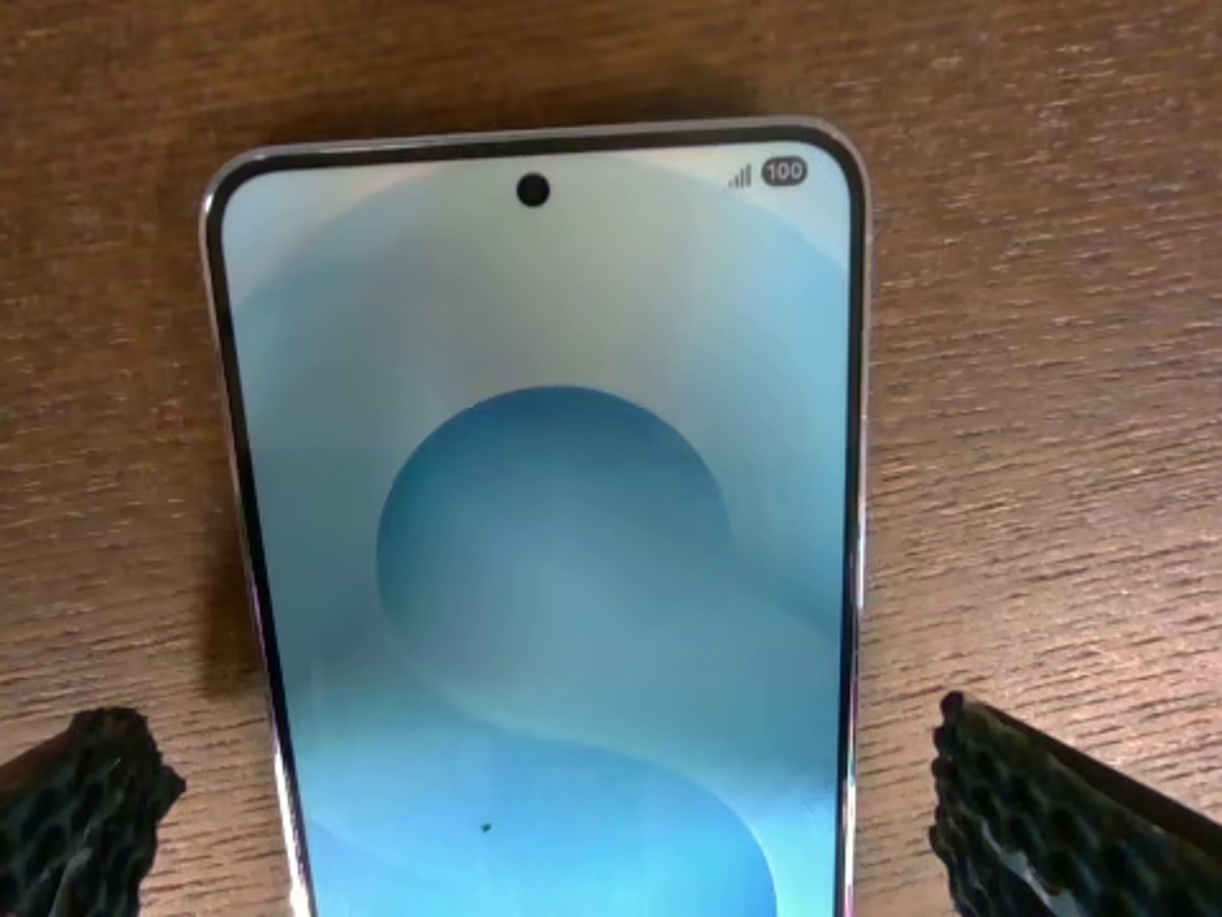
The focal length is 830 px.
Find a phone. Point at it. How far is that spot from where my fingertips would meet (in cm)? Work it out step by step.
Where the fingertips would meet: pixel (548, 753), depth ≈ 9.5 cm
Phone: pixel (540, 314), depth ≈ 8.9 cm
Ahead = object depth − fingertip depth = 8.9 − 9.5 = -0.6 cm
Right of the fingertips ≈ -0.1 cm
Down from the fingertips ≈ -4.9 cm
Distance = √(ahead² + right² + down²) = √((-0.6)² + (-0.1)² + (-4.9)²) = 4.9 cm
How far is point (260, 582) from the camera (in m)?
0.10
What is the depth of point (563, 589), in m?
0.10
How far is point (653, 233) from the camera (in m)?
0.09
